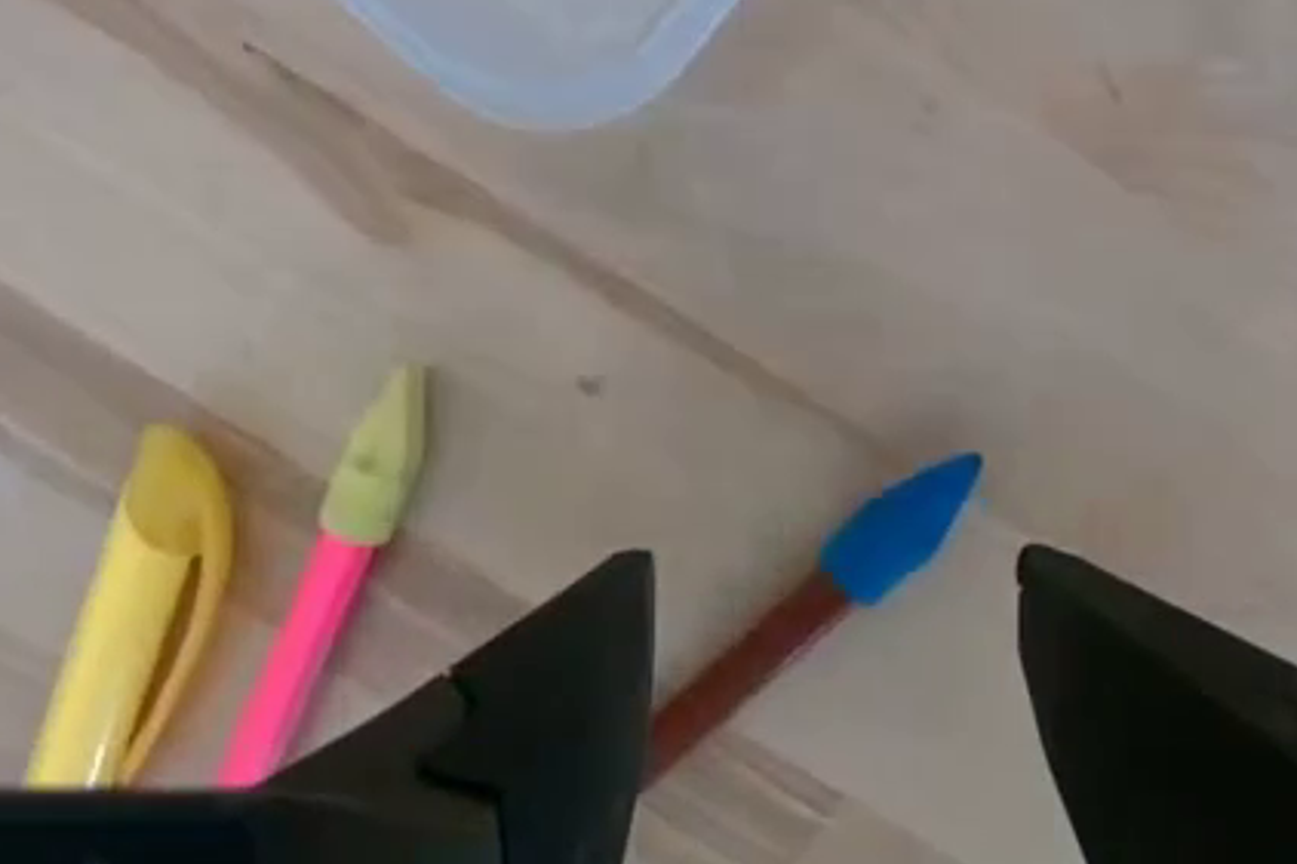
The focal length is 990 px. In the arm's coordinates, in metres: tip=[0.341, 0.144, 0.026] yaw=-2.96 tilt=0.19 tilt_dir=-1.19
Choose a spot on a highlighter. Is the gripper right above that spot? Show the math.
Highlighter: at (130, 613)
Where the gripper would land: (822, 513)
Offset right in the picture ≈ -0.093 m
Offset up in the picture ≈ -0.012 m
Picture right, in the arm's axes = (cos(yaw), sin(yaw)) = (cos(-2.96), sin(-2.96)) = (-0.984, -0.181)
Picture up, in the arm's axes = (-sin(yaw), cos(yaw)) = (0.181, -0.984)
Move = offset right · picture right + offset up · picture up = -0.093 · (-0.984, -0.181) + (-0.012) · (0.181, -0.984) = (0.089, 0.029) m
New position = tip + move = (0.341, 0.144) + (0.089, 0.029) = (0.430, 0.173) m
Distance to move = √(0.089² + 0.029²) = 0.094 m
Lined up (within 0.02 m)? 0.094 ≥ 0.02, so no
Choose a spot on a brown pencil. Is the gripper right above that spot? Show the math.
Brown pencil: at (782, 641)
Where the gripper would land: (822, 513)
Offset right in the picture ≈ -0.006 m
Offset up in the picture ≈ -0.018 m
Picture right, in the arm's axes = (cos(yaw), sin(yaw)) = (cos(-2.96), sin(-2.96)) = (-0.984, -0.181)
Picture up, in the arm's axes = (-sin(yaw), cos(yaw)) = (0.181, -0.984)
Move = offset right · picture right + offset up · picture up = -0.006 · (-0.984, -0.181) + (-0.018) · (0.181, -0.984) = (0.003, 0.019) m
New position = tip + move = (0.341, 0.144) + (0.003, 0.019) = (0.344, 0.163) m
Distance to move = √(0.003² + 0.019²) = 0.019 m
Lined up (within 0.02 m)? 0.019 < 0.02, so yes
